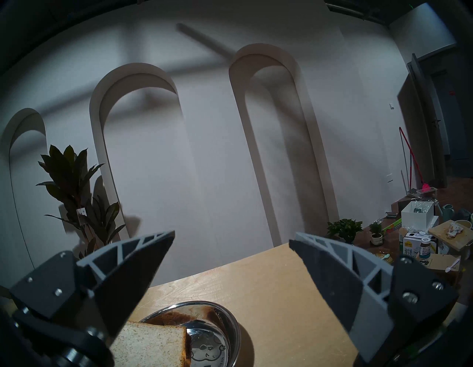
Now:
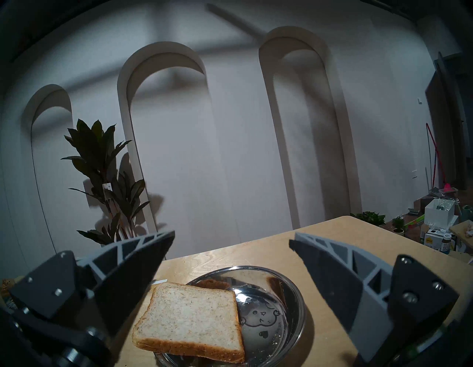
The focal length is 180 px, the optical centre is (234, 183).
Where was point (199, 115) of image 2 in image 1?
[173, 134]
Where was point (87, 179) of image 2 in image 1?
[62, 204]
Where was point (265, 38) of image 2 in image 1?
[235, 57]
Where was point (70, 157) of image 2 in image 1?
[44, 183]
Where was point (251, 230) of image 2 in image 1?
[232, 246]
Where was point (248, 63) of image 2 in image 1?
[218, 82]
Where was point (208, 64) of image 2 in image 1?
[180, 84]
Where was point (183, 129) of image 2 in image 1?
[157, 149]
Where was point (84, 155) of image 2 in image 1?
[57, 180]
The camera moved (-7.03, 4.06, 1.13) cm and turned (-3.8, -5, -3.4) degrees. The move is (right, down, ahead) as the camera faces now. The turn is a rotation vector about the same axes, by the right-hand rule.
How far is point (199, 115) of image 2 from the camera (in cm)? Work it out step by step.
Same point in image 1: (173, 134)
Lens distortion: small
With the camera's turn undone = (173, 134) rotated by (3.8, 5, 3.4) degrees = (192, 119)
Parallax in x = 192 - 199 = -7 px, too small to triangulate
Depth ≈ 169.5 cm
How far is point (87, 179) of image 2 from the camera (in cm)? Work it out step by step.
Same point in image 1: (62, 204)
Lens distortion: too large to triangulate
Depth ≈ 144.8 cm
